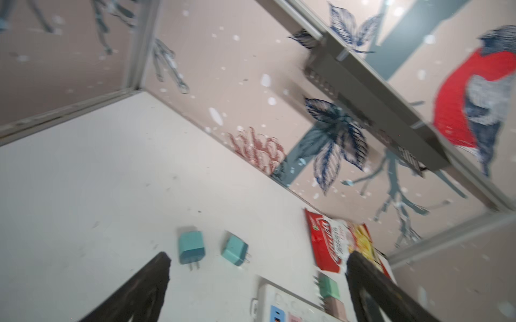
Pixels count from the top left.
Query: Fingertips to the power strip located at x=279, y=295, what's the distance (metres)?
Result: Approximately 0.342 m
